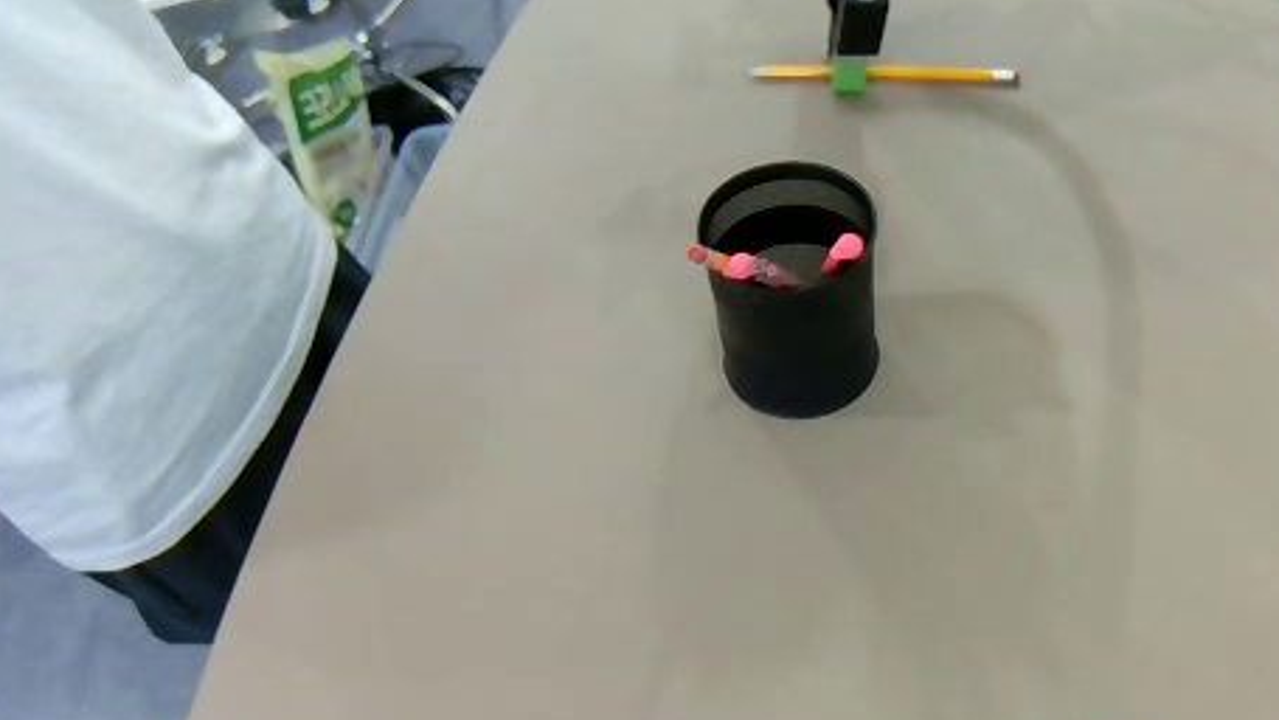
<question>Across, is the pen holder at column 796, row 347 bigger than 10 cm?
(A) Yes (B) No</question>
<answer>B</answer>
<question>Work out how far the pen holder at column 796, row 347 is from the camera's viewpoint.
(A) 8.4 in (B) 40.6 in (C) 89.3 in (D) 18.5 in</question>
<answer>D</answer>
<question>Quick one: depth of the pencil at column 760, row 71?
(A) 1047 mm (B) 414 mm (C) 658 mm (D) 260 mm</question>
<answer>C</answer>
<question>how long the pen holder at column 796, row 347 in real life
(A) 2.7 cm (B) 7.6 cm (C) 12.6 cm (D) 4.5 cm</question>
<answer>C</answer>
